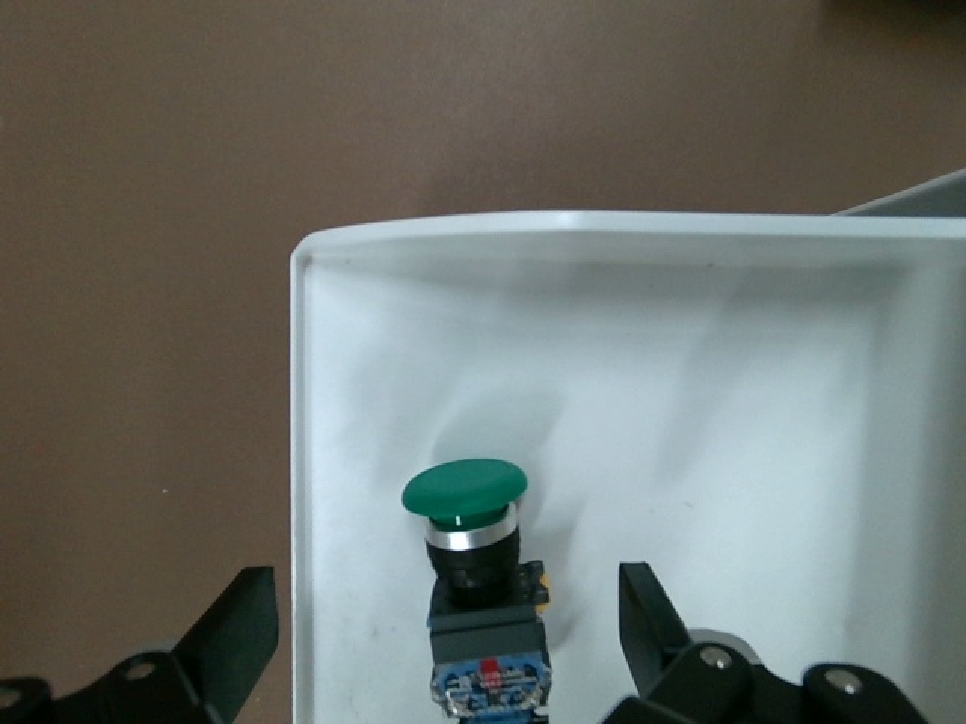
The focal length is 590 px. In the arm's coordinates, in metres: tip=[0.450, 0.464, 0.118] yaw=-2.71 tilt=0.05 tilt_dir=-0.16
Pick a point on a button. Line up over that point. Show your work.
Button: pixel (467, 561)
Where the gripper would land: (450, 566)
Gap right in the picture ≈ 0.005 m
Gap up in the picture ≈ 0.001 m
Picture right, in the arm's axes = (cos(yaw), sin(yaw)) = (cos(-2.71), sin(-2.71)) = (-0.908, -0.418)
Picture up, in the arm's axes = (-sin(yaw), cos(yaw)) = (0.418, -0.908)
Move = gap right × picture right + gap up × picture up = 0.005 × (-0.908, -0.418) + 0.001 × (0.418, -0.908) = (-0.004, -0.003) m
Target = tip + move = (0.450, 0.464) + (-0.004, -0.003) = (0.446, 0.461) m
Distance to move = √((-0.004)² + (-0.003)²) = 0.005 m
Lined up before the move (within 0.02 m)? 0.005 < 0.02, so yes
